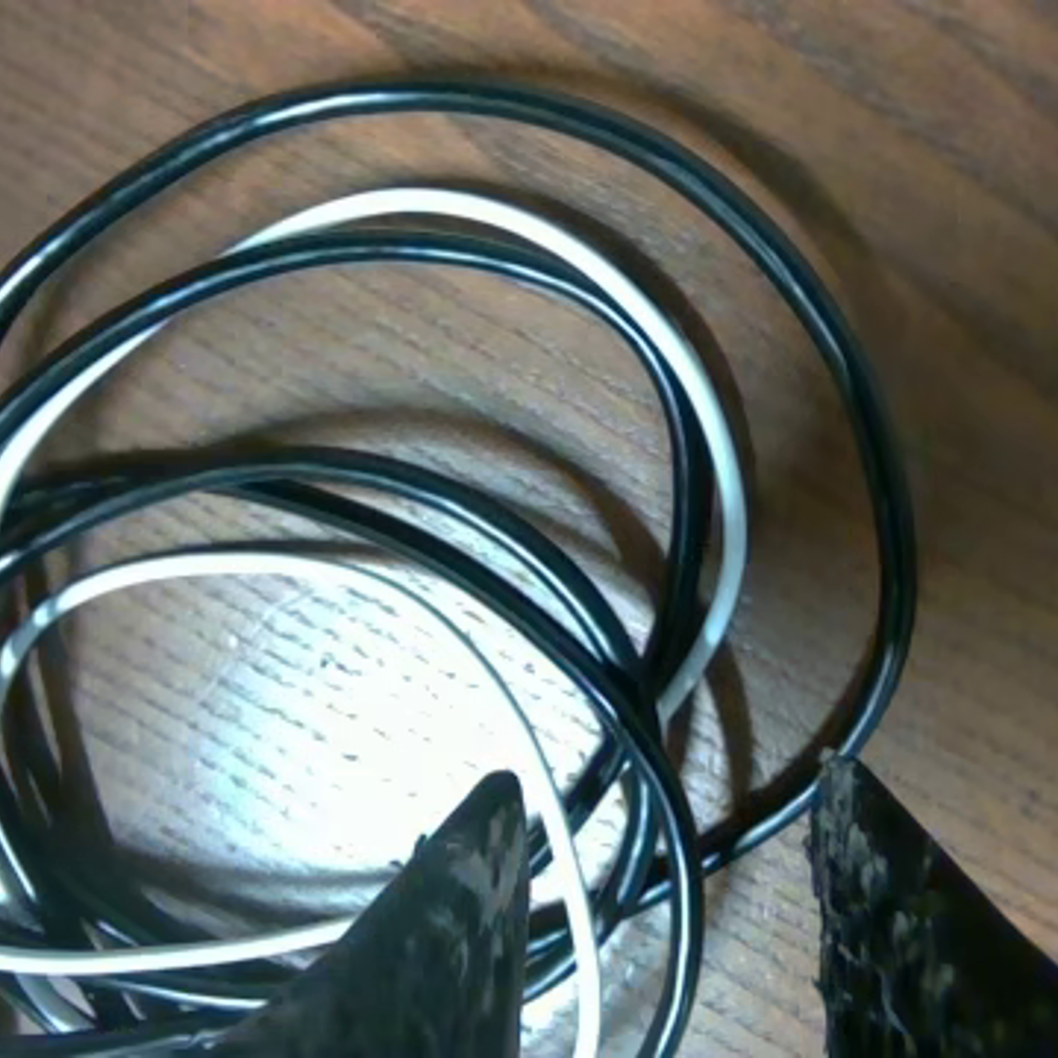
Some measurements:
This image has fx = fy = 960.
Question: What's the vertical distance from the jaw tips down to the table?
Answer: approx. 4.2 centimetres

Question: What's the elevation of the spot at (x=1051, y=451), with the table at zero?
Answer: approx. 0.0 centimetres

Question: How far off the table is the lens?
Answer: approx. 13.0 centimetres

